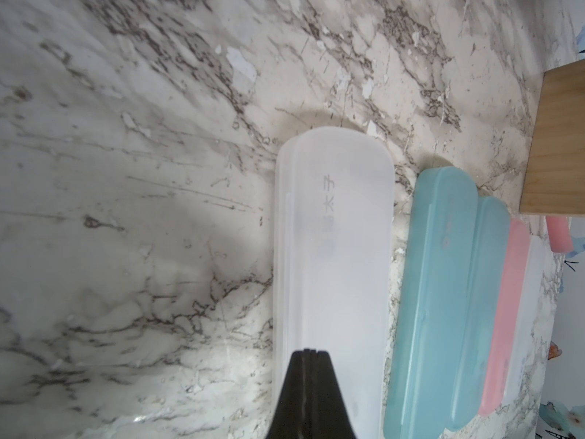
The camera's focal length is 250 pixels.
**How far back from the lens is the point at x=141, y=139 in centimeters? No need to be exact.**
The range from the camera to the point at x=141, y=139 is 9 centimeters.

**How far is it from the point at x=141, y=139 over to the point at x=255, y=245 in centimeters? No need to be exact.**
The point at x=141, y=139 and the point at x=255, y=245 are 6 centimeters apart.

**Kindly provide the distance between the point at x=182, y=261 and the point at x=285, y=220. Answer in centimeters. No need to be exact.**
Taking depth into account, the point at x=182, y=261 and the point at x=285, y=220 are 5 centimeters apart.

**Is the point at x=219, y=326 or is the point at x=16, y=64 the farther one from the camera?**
Seen from the camera, of the point at x=219, y=326 and the point at x=16, y=64 the further one is the point at x=219, y=326.

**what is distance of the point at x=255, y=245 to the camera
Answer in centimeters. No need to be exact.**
Seen from the camera, the point at x=255, y=245 lies at a depth of 12 centimeters.

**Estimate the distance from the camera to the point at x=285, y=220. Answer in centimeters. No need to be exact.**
Relative to the camera, the point at x=285, y=220 sits at a depth of 13 centimeters.

